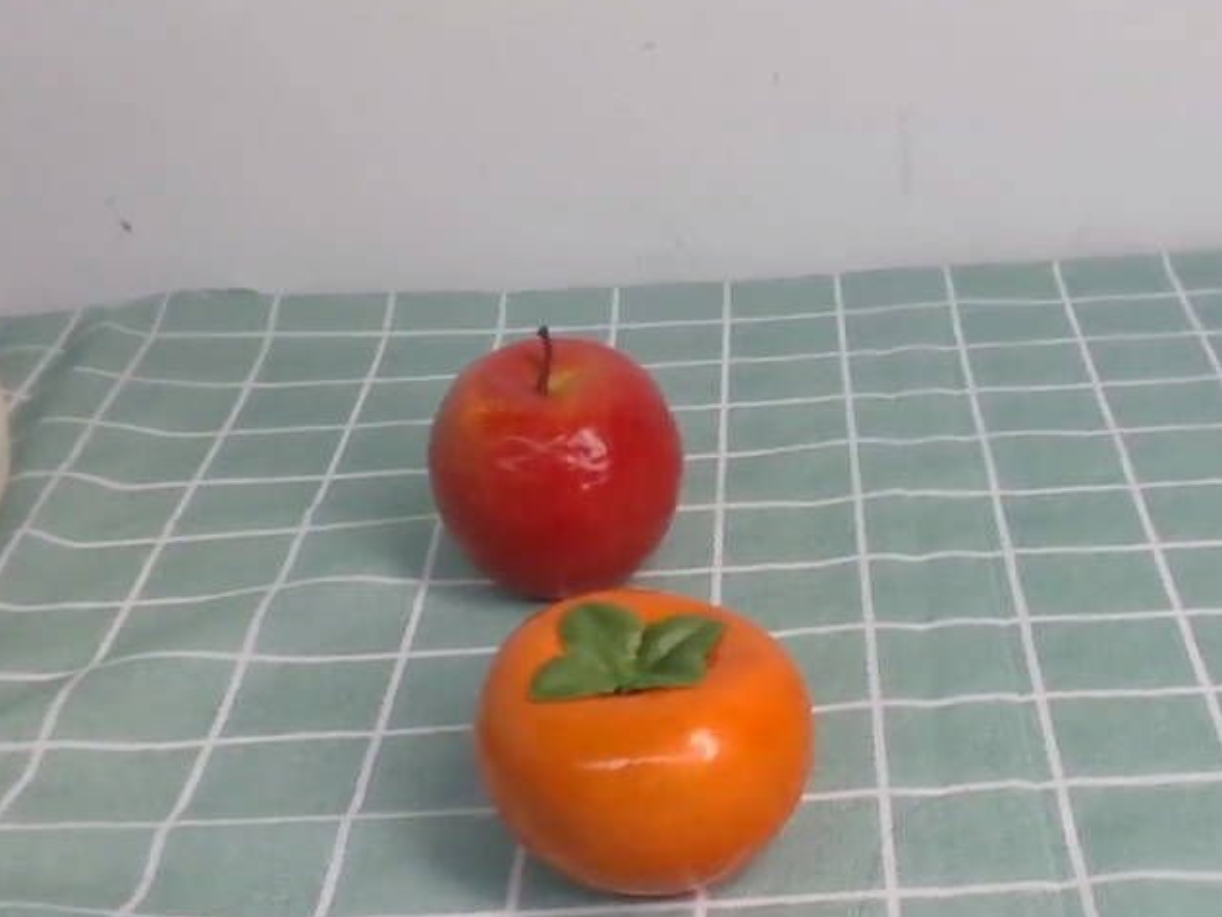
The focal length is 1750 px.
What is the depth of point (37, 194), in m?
0.76
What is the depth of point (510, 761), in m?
0.42
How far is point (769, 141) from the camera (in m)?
0.76
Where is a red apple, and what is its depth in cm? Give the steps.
Position in the image: (551, 441)
Edges: (443, 519), (671, 415)
Apparent size = √((671 - 443)² + (519 - 415)²) = 251 px
Physical size ≈ 7.8 cm
Depth = focal length · physical size / apparent size = 1750 · 7.8 / 251 = 54.4 cm
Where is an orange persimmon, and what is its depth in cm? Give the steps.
Position in the image: (645, 707)
Edges: (478, 714), (809, 773)
Apparent size = √((809 - 478)² + (773 - 714)²) = 336 px
Physical size ≈ 8.2 cm
Depth = focal length · physical size / apparent size = 1750 · 8.2 / 336 = 42.7 cm
